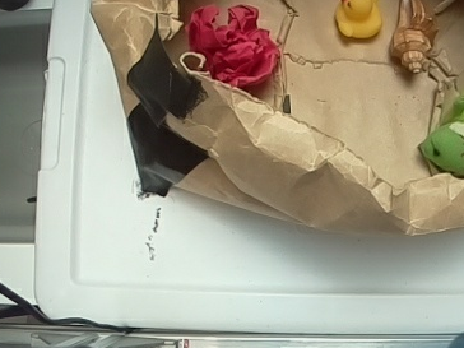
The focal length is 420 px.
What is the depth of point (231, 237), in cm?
29.2
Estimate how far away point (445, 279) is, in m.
0.28
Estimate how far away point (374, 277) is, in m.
0.28
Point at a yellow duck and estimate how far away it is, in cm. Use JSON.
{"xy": [358, 19], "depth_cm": 28.8}
